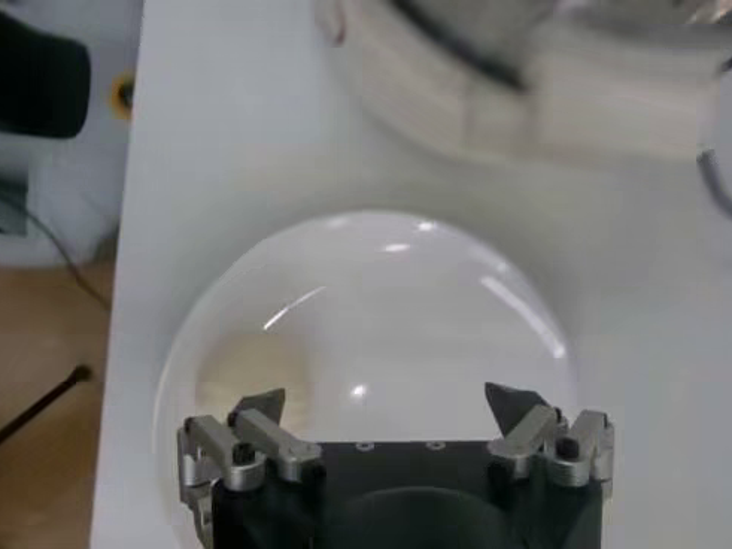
Input: the depth at the surface at <431, 137>, in inches? Answer in a sentence.
Output: It's roughly 15.2 in from the lens.
Input: distance between the surface at <503, 123> and the surface at <184, 178>, in inches? Tell me briefly.
Output: Close to 9.1 in.
Input: The surface at <38, 442> is further than the surface at <665, 203> by how much, in inches? Tell me briefly.
Output: By about 22.1 in.
Input: How far from the camera would you say the surface at <503, 123> is, in inches? Answer in a sentence.
Output: It's 10.1 in away.
Input: Distance of the surface at <723, 49> from the lens, in inches? Tell me briefly.
Output: Maybe 7.7 in.
